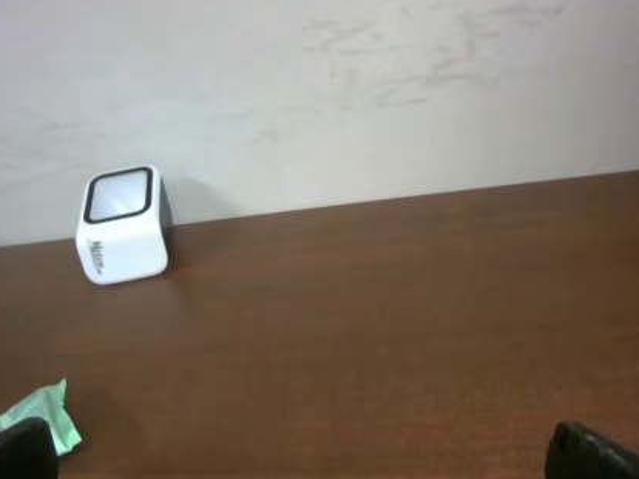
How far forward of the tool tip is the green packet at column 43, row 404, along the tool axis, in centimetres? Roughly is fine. 19 centimetres
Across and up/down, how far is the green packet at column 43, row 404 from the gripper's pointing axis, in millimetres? 172 millimetres to the left, then 154 millimetres down
